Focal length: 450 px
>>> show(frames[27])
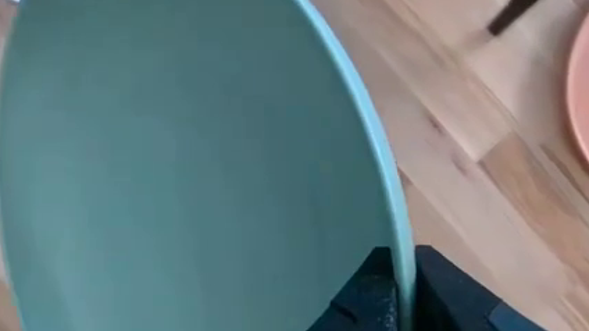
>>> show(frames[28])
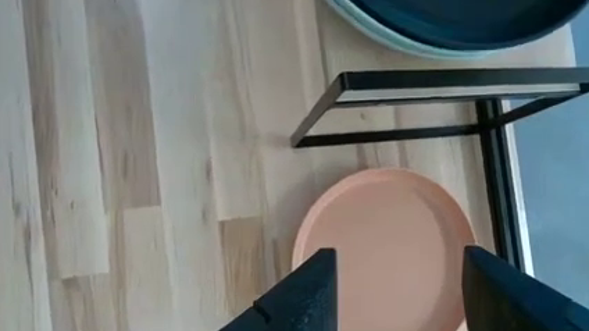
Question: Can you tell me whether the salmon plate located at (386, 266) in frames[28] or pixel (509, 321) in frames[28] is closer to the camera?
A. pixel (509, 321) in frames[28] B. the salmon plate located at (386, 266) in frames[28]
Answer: A

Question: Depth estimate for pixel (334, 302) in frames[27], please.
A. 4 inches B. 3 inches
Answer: B

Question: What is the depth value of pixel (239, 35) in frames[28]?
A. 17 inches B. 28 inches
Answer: A

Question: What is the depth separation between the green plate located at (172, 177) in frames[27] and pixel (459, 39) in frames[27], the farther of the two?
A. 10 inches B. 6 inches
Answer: B

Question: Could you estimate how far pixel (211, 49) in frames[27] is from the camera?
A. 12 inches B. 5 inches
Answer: B

